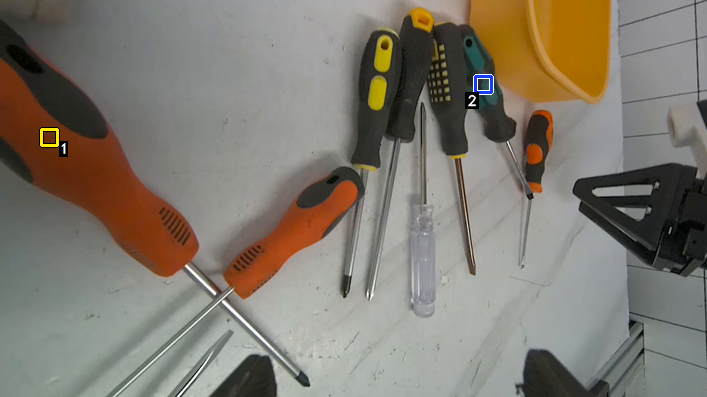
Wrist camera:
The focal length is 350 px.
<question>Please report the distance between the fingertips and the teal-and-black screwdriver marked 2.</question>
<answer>9.0 inches</answer>
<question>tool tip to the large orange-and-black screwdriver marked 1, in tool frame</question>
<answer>Left 4.2 inches / up 1.9 inches / forward 1.5 inches</answer>
